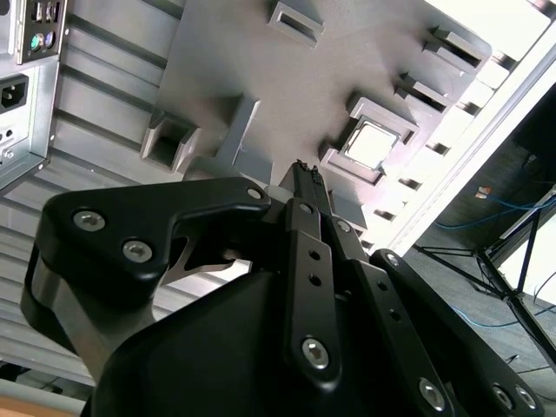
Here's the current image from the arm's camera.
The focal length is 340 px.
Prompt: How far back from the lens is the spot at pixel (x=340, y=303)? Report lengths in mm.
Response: 91 millimeters

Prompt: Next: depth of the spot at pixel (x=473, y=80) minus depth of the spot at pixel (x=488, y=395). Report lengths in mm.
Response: 189 millimeters

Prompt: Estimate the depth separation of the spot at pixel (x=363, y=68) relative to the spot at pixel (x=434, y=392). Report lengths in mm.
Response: 197 millimeters

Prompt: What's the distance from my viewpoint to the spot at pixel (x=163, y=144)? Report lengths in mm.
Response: 282 millimeters

